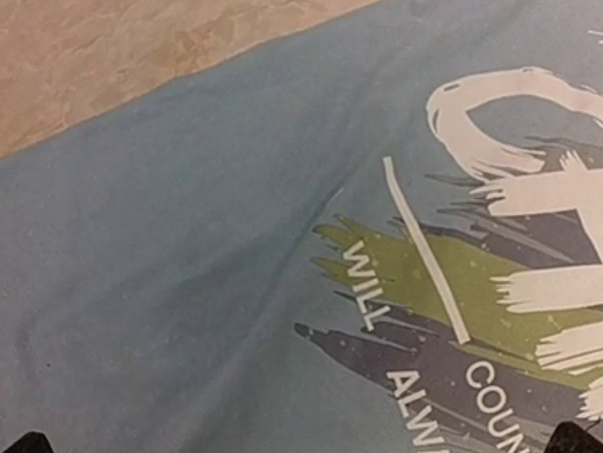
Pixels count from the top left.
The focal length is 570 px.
The surface at (95,220) — depth?
293 millimetres.

depth of the surface at (369,325)
245 millimetres.

distance camera the surface at (387,182)
270 millimetres.

Find the depth of the surface at (141,309).
268 millimetres.

Estimate the distance between the camera and the surface at (225,224).
278 millimetres.

Estimate the distance that separates the surface at (387,182) and the surface at (472,39).
101 millimetres.

Is the surface at (419,323) or is the surface at (472,39) the farther one from the camera?
The surface at (472,39).

